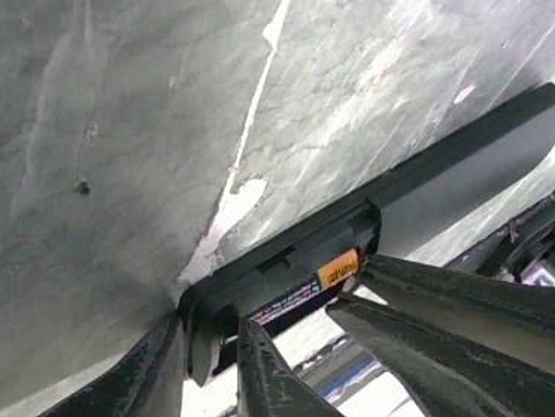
**Question:** How far away does the spot at pixel (102, 162) sit from the point where this was shot? A rough figure will do.
**Answer:** 93 millimeters

**Question:** Compute the norm of the vector from the spot at pixel (102, 162) to the spot at pixel (473, 340). A rough figure will do.
**Answer:** 105 millimeters

**Question:** What distance separates the spot at pixel (121, 42) from the camera? A rough figure will do.
**Answer:** 80 millimeters

**Question:** Given the spot at pixel (473, 340) and the spot at pixel (11, 314), return the one farther from the camera.
**Answer:** the spot at pixel (473, 340)

**Question:** At what distance from the camera does the spot at pixel (154, 127) appear? A rough figure will do.
**Answer:** 96 millimeters

**Question:** Along the viewing direction, how far away is the spot at pixel (11, 274)? A rough figure will do.
**Answer:** 95 millimeters

**Question:** Is the spot at pixel (170, 337) at less than 280 millimeters from the camera? Reply YES or NO.
**Answer:** YES

**Question:** Determine the distance from the spot at pixel (170, 337) to the spot at pixel (154, 127). A rough figure will do.
**Answer:** 47 millimeters

